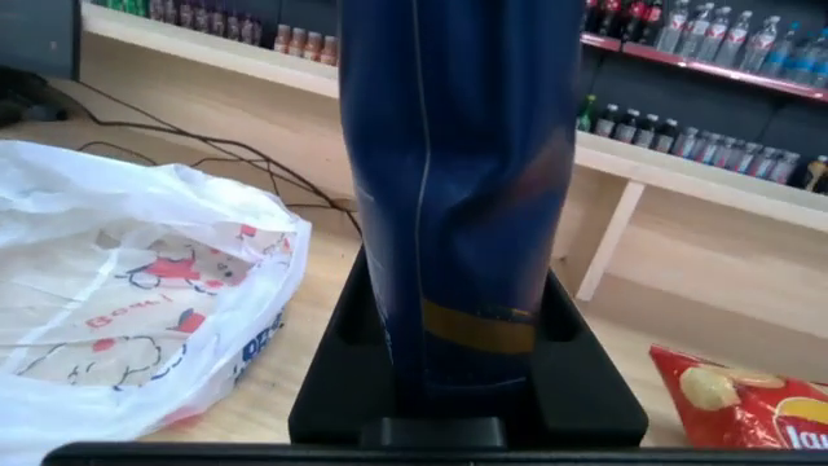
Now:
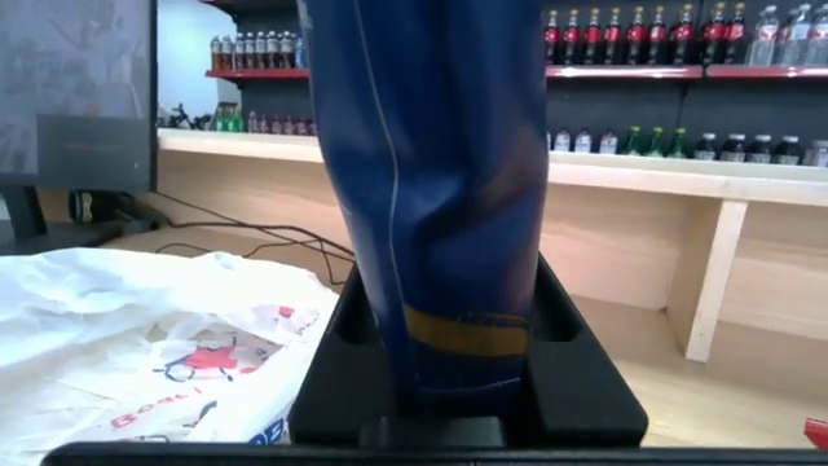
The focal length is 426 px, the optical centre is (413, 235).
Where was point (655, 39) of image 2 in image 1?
[589, 5]
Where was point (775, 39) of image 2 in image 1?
[681, 30]
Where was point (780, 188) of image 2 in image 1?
[669, 178]
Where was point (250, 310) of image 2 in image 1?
[210, 225]
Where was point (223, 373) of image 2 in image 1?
[189, 284]
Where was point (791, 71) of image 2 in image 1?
[683, 62]
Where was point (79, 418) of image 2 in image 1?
[46, 317]
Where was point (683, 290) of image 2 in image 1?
[583, 245]
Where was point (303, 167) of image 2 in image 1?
[247, 81]
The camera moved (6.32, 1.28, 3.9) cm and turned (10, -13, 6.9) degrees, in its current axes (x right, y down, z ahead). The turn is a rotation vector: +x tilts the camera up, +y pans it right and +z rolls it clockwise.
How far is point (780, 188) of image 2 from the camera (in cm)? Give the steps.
Match in image 1: (669, 178)
Lens distortion: small
Corrected for the turn = (669, 178) rotated by (-10, 13, -6.9) degrees = (812, 207)
Shift in x = 812 - 780 = 32 px
Pixels from centre = 812 - 413 = 399 px
Depth = (focal length * move right - pixels from centre * move ahead) / shift = (426 * 6.32 - 399 * 3.9) / 32 = (2692.32 - 1556.1) / 32 = 1136.22 / 32 = 35.5 cm
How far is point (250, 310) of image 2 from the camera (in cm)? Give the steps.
Match in image 1: (210, 225)
Lens distortion: small
Corrected for the turn = (210, 225) rotated by (-10, 13, -6.9) degrees = (321, 315)
Shift in x = 321 - 250 = 71 px
Pixels from centre = 321 - 413 = -92 px
Depth = (focal length * move right - pixels from centre * move ahead) / shift = (426 * 6.32 - (-92) * 3.9) / 71 = (2692.32 - (-358.8)) / 71 = 3051.12 / 71 = 43.0 cm
